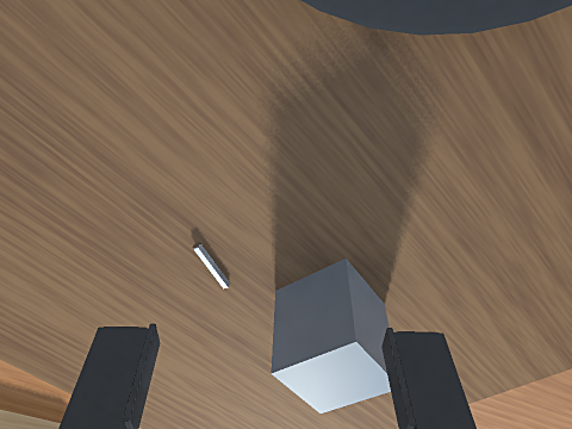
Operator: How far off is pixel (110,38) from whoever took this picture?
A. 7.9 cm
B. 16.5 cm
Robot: B
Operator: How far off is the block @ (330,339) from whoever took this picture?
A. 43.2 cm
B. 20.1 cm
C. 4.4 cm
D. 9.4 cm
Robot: B
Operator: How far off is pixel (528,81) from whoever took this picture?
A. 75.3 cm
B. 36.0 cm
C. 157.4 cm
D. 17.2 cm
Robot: D
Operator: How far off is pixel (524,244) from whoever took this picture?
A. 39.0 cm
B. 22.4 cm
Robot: B
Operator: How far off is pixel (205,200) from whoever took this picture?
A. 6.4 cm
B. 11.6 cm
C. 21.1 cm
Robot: C
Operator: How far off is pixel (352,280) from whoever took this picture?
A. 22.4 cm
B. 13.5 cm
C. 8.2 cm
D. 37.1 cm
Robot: A
